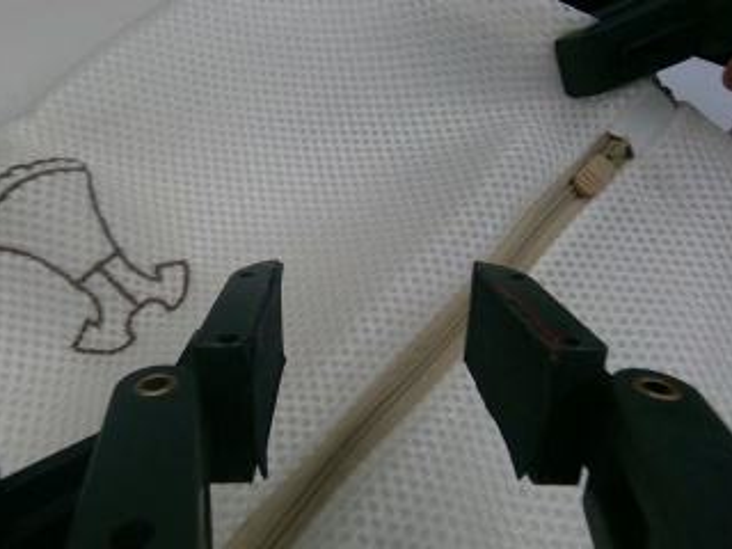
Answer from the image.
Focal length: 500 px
distance from camera to the spot at pixel column 220, row 188? Roughly is fine.
21 cm

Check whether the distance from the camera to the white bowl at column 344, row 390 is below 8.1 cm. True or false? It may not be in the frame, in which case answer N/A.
N/A

Give a pixel on the zipper, and its distance along the optical axis in cm. It may not be in the frame, in which case answer N/A.
column 451, row 330, 17 cm

Along the viewing direction, how far away is the spot at pixel column 497, row 330? Roughly is fine.
9 cm

